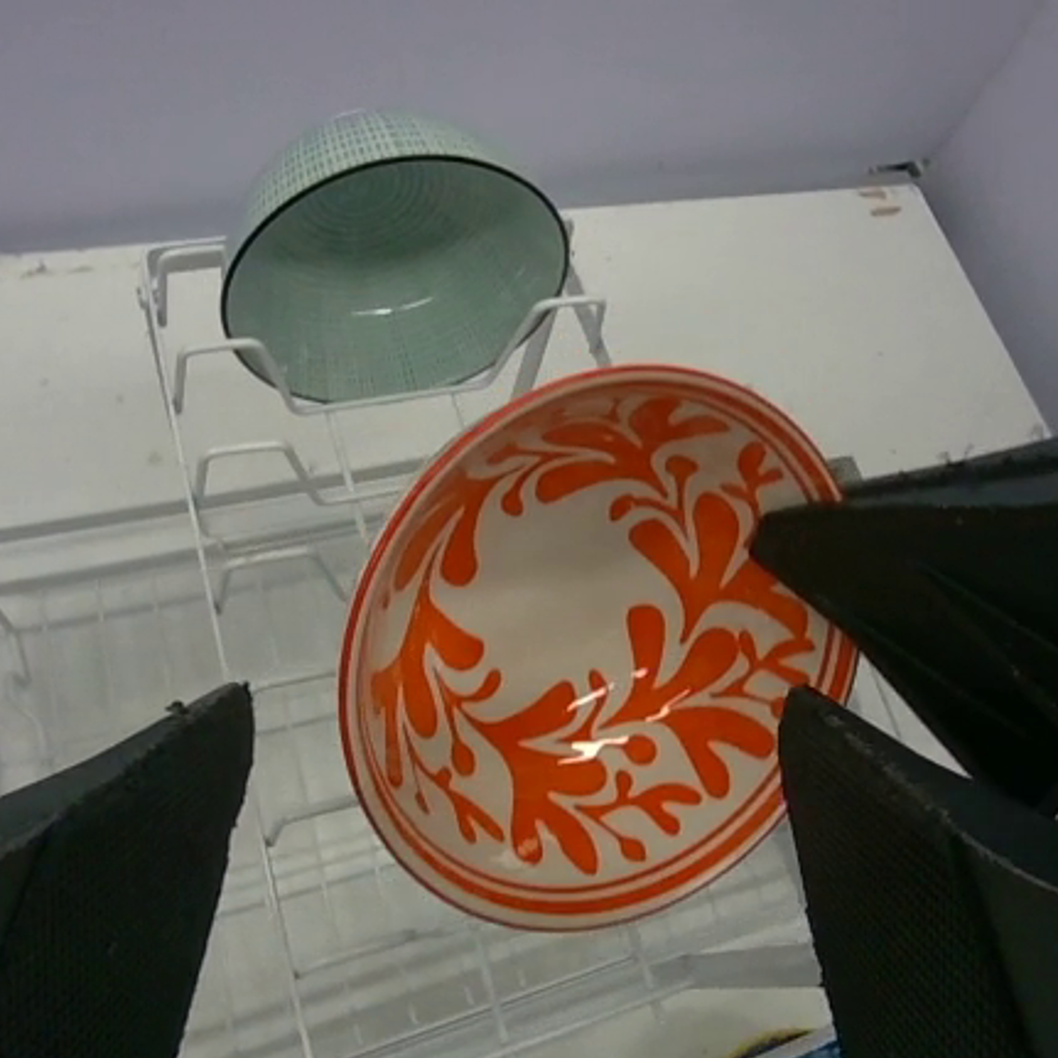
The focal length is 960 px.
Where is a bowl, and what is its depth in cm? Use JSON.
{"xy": [580, 651], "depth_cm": 21.9}
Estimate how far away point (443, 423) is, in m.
0.61
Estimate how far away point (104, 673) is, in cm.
50.5
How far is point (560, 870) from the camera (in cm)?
20.0
